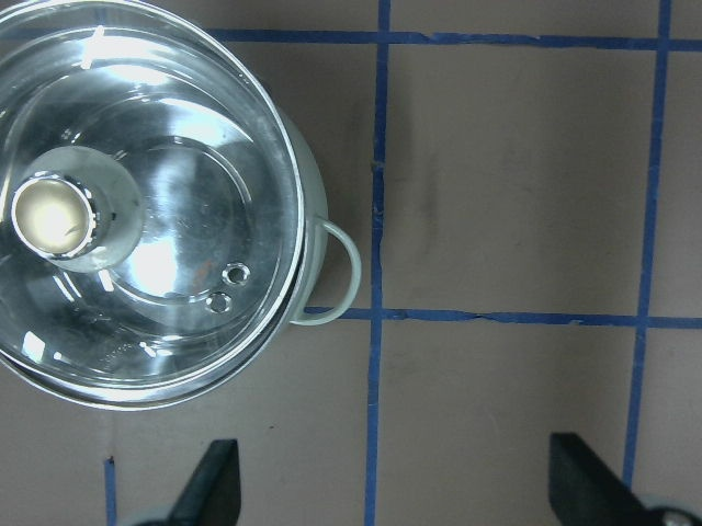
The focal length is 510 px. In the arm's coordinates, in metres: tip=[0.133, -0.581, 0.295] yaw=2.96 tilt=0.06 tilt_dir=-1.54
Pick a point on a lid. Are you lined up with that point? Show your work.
Lid: pixel (125, 225)
Going straight down, the gripper lands at: (374, 314)
Offset right in the picture ≈ -0.136 m
Offset up in the picture ≈ 0.077 m
Picture right, in the arm's axes = (cos(yaw), sin(yaw)) = (cos(2.96), sin(2.96)) = (-0.984, 0.181)
Picture up, in the arm's axes = (-sin(yaw), cos(yaw)) = (-0.181, -0.984)
Move = offset right · picture right + offset up · picture up = -0.136 · (-0.984, 0.181) + 0.077 · (-0.181, -0.984) = (0.120, -0.100) m
Goal = tip + move = (0.133, -0.581) + (0.120, -0.100) = (0.253, -0.681) m
Distance to move = √(0.120² + (-0.100)²) = 0.156 m
Lined up (within 0.02 m)? 0.156 ≥ 0.02, so no
